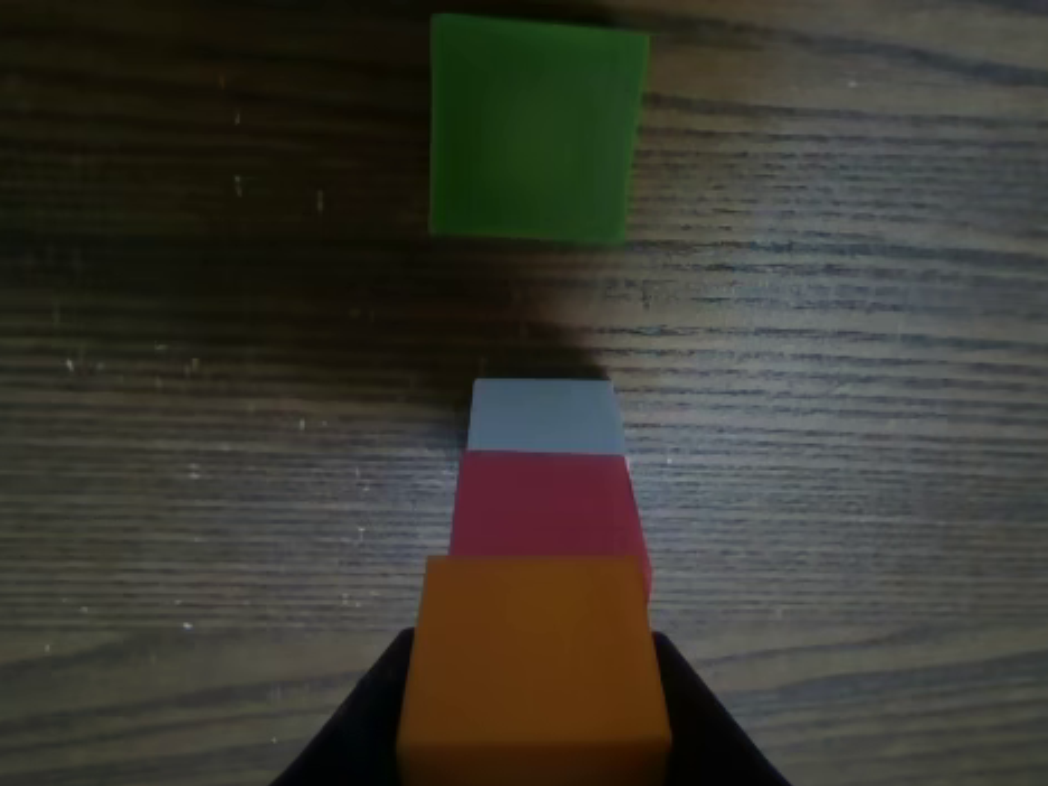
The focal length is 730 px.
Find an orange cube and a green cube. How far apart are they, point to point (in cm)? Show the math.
Orange cube: pixel (525, 699), depth ≈ 7.1 cm
Green cube: pixel (536, 128), depth ≈ 8.9 cm
Offset in the image plane ≈ 6.3 cm
Depth offset = 8.9 - 7.1 = 1.8 cm
Distance = √(offset in the image plane² + depth offset²) = √(6.3² + 1.8²) = 6.6 cm
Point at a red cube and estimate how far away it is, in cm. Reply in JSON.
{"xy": [543, 513], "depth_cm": 10.1}
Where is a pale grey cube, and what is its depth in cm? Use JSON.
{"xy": [547, 419], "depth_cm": 12.2}
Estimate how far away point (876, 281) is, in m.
0.128
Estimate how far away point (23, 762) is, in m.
0.179
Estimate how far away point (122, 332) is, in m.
0.127
